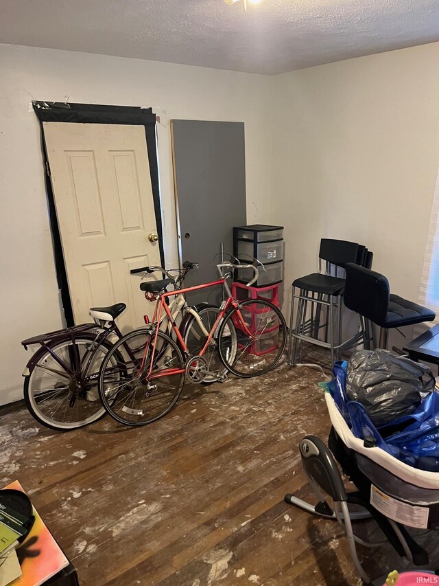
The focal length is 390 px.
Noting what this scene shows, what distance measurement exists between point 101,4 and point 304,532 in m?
2.54

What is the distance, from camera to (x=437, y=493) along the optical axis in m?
1.18

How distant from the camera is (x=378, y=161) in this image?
9.50 feet

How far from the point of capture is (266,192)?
149 inches

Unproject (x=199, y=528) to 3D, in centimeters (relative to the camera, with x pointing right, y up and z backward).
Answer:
(-9, -109, -181)

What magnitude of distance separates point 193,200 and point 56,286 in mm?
1285

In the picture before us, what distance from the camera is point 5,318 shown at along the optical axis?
2602 millimetres

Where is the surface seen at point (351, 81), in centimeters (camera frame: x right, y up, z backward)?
(99, 159, -293)

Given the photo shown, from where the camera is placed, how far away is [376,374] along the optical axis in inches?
54.8

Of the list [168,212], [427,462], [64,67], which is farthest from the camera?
[168,212]

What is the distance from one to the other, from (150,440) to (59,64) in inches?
95.9

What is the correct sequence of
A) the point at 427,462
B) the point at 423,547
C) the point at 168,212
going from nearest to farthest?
the point at 427,462 < the point at 423,547 < the point at 168,212

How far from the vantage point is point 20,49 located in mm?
2334

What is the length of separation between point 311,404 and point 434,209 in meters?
1.57

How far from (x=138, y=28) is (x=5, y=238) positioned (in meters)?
1.48

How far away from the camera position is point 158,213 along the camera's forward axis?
10.1 ft

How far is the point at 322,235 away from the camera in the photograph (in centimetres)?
342

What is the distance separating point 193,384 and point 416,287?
1.82 metres

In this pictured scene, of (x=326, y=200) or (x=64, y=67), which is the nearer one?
(x=64, y=67)

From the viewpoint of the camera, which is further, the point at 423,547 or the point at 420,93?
the point at 420,93

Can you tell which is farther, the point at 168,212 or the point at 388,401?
the point at 168,212

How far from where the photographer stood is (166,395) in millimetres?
2881

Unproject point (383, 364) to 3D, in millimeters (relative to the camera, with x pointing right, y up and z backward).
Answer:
(604, -263, -1437)
